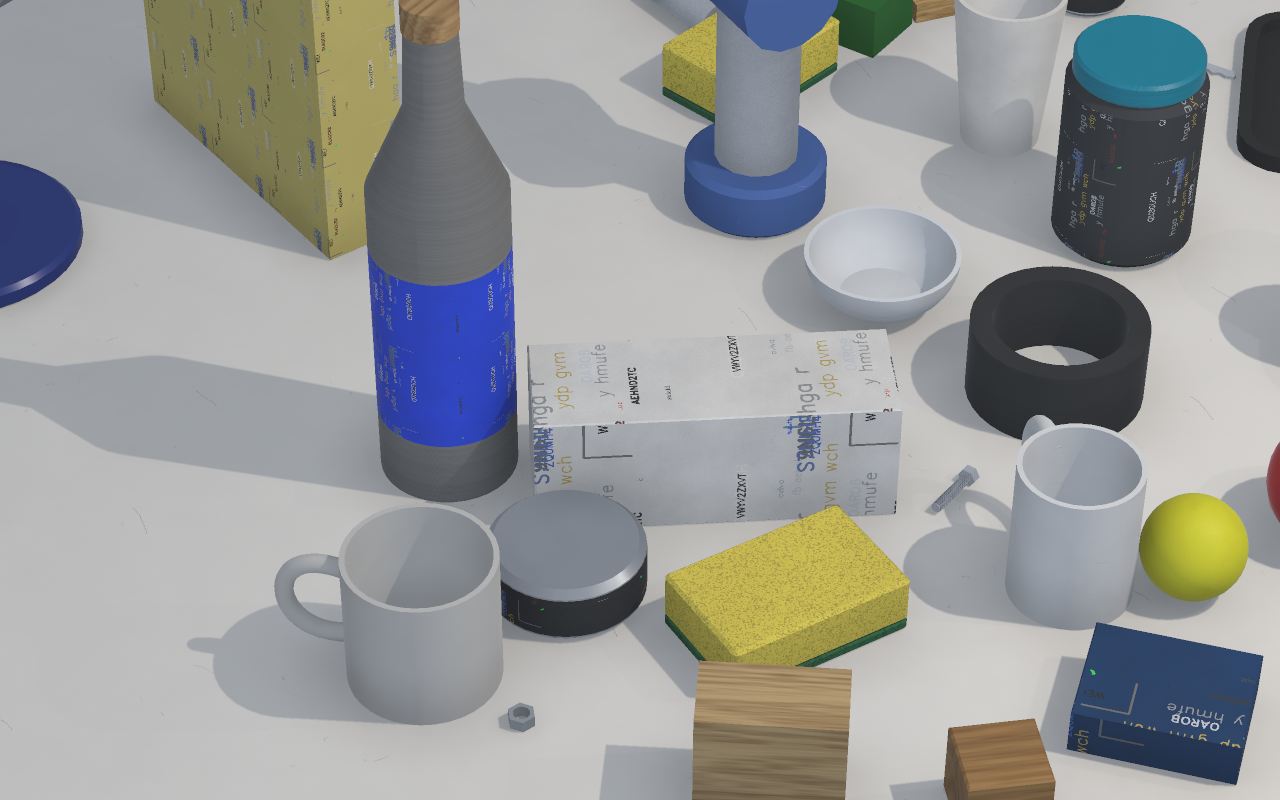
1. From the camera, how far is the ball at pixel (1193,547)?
Looks like 6 ft.
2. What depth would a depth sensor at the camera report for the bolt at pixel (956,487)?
Approximately 6 ft.
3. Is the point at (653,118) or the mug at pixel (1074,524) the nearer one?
Looks like the mug at pixel (1074,524).
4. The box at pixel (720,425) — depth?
6 ft from the camera.
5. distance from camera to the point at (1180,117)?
6 ft, roughly.
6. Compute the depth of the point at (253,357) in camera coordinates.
Somewhere near 6 ft.
